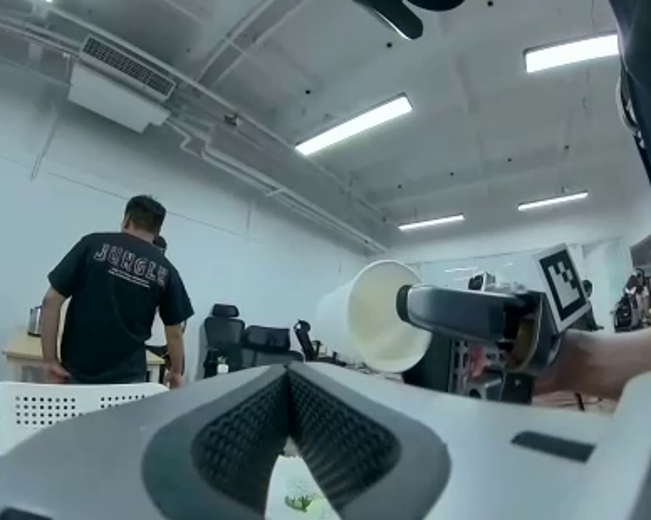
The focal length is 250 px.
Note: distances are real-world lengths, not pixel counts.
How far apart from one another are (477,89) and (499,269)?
3.521m

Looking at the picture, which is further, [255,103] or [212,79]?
[255,103]

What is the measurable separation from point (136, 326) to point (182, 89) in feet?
8.149

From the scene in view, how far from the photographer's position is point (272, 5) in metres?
1.504

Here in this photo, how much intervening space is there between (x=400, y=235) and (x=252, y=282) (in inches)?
156.29

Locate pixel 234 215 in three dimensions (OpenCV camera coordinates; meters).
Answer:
(-1.245, -0.605, 3.270)

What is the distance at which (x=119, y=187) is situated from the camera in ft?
6.727

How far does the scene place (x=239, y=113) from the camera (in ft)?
6.663

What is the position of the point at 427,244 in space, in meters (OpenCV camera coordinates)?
(2.324, -0.342, 5.696)

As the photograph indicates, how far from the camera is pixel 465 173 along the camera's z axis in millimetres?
4490

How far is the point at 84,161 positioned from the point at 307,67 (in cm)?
257.0

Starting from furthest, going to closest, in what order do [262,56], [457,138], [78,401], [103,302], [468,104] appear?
[457,138]
[468,104]
[262,56]
[103,302]
[78,401]

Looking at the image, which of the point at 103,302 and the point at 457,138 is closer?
the point at 103,302

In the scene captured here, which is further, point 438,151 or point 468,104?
point 438,151

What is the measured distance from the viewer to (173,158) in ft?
8.408

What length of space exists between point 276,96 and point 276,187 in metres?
1.158

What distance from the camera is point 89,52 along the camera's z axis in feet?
3.536

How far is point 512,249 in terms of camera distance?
4694 millimetres

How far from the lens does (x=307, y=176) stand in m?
4.126

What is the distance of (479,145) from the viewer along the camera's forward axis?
3.597 meters

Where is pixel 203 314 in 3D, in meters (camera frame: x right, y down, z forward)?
(-1.436, 0.678, 2.791)

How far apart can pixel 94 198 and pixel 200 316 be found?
1.757 m

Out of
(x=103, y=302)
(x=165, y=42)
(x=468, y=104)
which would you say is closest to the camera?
(x=103, y=302)
